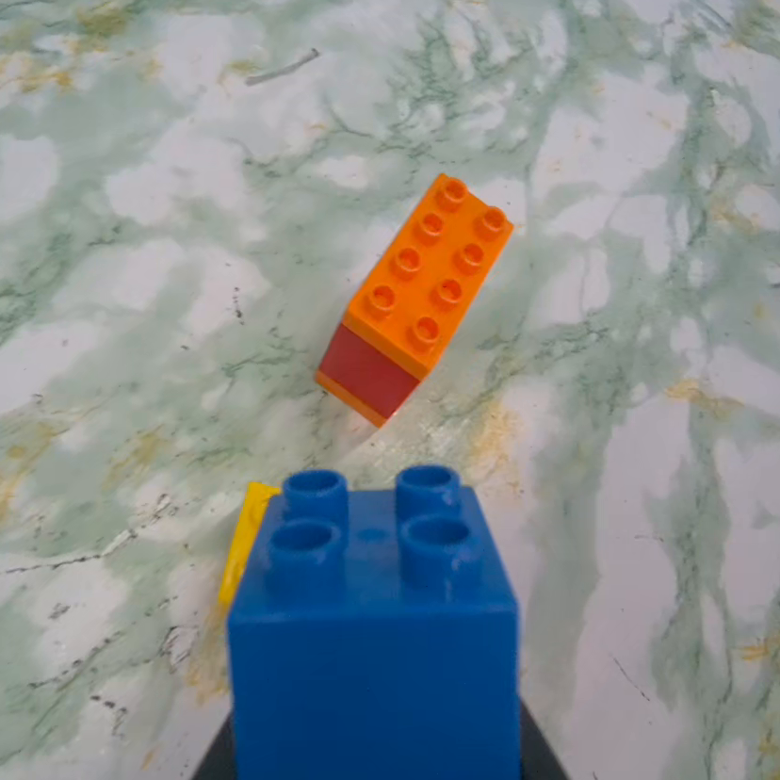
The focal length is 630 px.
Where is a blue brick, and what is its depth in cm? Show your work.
Position in the image: (371, 610)
Endpoints: (234, 701), (516, 688)
Span in pixels = sqrt((516 - 234)^2 + (701 - 688)^2) = 282 px
Physical span ≈ 3.2 cm
Depth = focal length * physical span / span in pixels = 630 * 3.2 / 282 = 7.1 cm
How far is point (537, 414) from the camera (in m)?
0.26
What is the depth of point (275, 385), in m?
0.23
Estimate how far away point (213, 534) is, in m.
0.21
